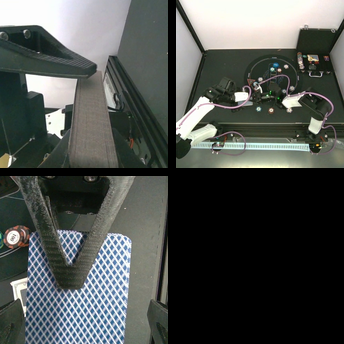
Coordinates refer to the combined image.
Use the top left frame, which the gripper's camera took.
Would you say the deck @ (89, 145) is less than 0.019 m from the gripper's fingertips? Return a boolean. False
